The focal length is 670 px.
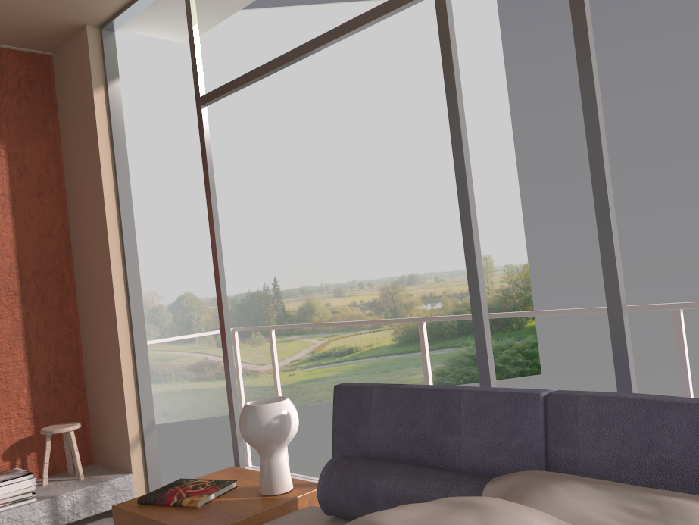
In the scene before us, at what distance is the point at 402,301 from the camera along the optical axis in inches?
847

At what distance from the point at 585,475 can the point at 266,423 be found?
3.82 feet

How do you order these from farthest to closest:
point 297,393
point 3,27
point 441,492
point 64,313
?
1. point 297,393
2. point 64,313
3. point 3,27
4. point 441,492

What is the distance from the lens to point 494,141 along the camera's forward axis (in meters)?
22.0

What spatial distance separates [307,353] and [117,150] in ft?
56.4

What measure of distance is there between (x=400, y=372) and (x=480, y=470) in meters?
19.8

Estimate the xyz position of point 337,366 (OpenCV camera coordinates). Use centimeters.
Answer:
(-38, 328, 2126)

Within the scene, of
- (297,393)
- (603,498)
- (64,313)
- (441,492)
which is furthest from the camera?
(297,393)

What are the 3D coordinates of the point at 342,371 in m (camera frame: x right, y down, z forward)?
(-0.21, 3.45, 21.27)

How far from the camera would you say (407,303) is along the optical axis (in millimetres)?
21520

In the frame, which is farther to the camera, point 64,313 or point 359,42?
point 359,42

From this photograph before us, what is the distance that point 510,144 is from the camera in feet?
72.2

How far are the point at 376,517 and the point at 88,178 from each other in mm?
3558

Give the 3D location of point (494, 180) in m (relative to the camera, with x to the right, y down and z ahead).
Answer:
(4.73, -2.67, 21.91)

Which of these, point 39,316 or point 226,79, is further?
point 226,79

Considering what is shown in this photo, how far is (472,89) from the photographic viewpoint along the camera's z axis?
72.1 ft

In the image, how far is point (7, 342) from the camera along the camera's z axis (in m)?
4.37

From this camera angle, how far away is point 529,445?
181cm

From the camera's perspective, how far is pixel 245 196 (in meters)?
21.2

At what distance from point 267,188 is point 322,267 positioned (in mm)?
3033

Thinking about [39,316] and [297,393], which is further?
[297,393]

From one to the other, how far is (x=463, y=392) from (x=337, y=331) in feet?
63.7

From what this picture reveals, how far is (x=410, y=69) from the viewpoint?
860 inches
